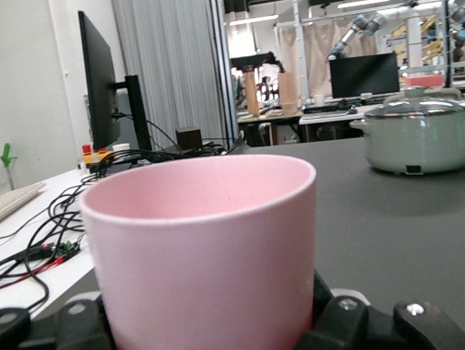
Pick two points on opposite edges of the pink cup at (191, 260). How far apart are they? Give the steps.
Real span: about 5.9 cm
Opposite edges: (94, 260), (312, 260)
Span in the image = 312 - 94 = 218 px
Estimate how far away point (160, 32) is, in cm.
264.8
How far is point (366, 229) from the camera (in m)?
0.550
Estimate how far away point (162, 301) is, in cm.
8.3
